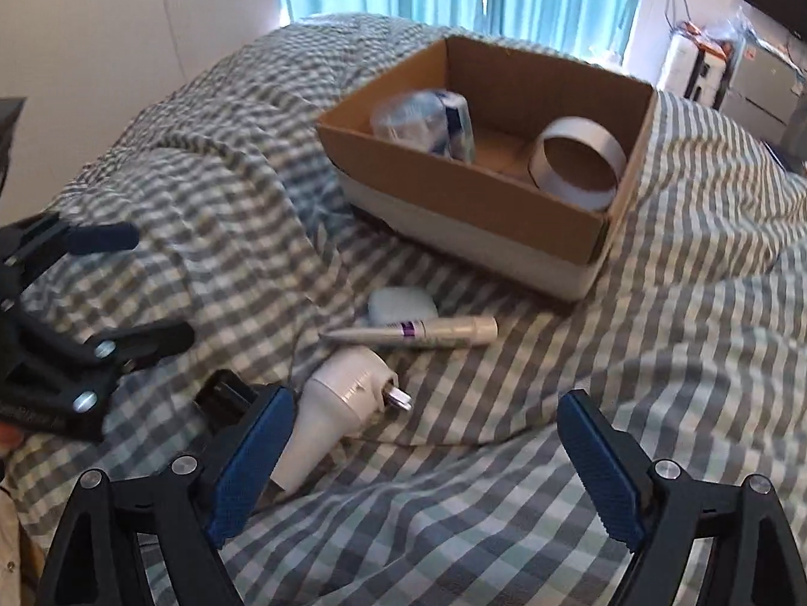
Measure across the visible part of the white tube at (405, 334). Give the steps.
Actual size ≈ 11.2 cm
Endpoints: (325, 339), (497, 329)
Apparent size = √((497 − 325)² + (339 − 329)²) = 172 px
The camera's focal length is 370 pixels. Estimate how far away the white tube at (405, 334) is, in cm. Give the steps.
Distance from the camera = focal length × actual size ÷ apparent size = 370 × 11.2 ÷ 172 = 24.1 cm
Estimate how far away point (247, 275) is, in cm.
24.2
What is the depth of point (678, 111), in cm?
39.6
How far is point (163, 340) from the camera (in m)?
0.127
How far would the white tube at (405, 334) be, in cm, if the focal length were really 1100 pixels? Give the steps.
Distance from the camera = focal length × actual size ÷ apparent size = 1100 × 11.2 ÷ 172 = 71.6 cm
